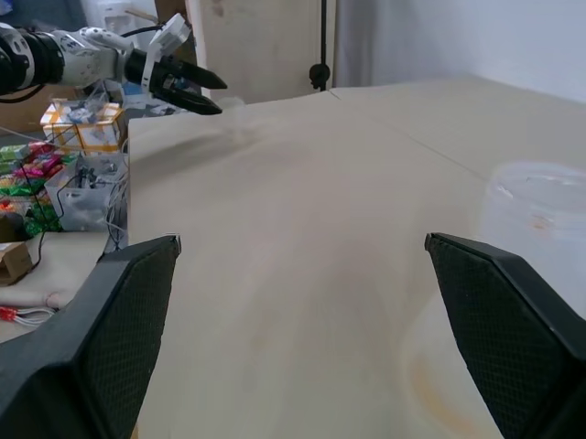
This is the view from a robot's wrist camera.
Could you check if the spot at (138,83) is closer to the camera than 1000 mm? yes
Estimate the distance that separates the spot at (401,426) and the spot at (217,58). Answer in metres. Best guess: 0.905 m.
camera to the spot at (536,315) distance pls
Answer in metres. Approximately 0.062 m.
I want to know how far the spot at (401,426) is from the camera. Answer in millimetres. The spot at (401,426) sits about 188 mm away.
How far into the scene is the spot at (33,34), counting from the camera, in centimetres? About 38.6 cm.
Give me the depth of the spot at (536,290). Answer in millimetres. That's 67 mm.
